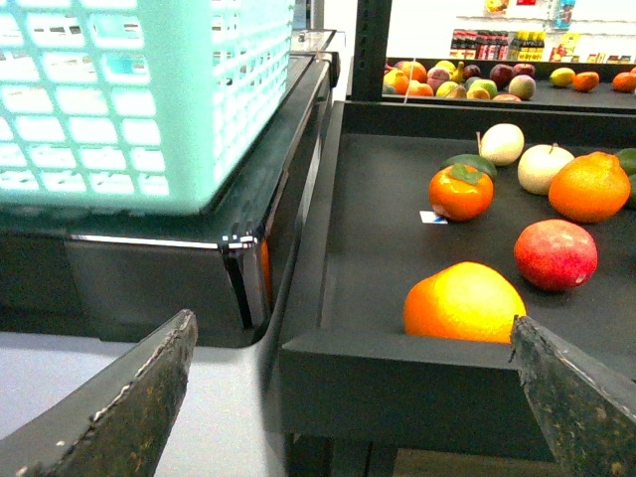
pixel [480, 240] or pixel [102, 420] nearer to camera
Pixel [102, 420].

pixel [358, 74] or pixel [90, 283] nearer to camera
Pixel [90, 283].

pixel [183, 384] or pixel [441, 377] nearer to camera
Pixel [183, 384].

how far away is pixel [358, 74] from pixel [480, 240]
In centimetres, please. A rough figure will do.
67 centimeters.

I need to know if pixel [416, 357] is closer than 47 centimeters to the camera. Write 1 for yes and 0 for no.
1

For the log: distance between pixel [90, 283] and pixel [102, 420] (centimetres)? A rough figure will do.
14 centimeters.

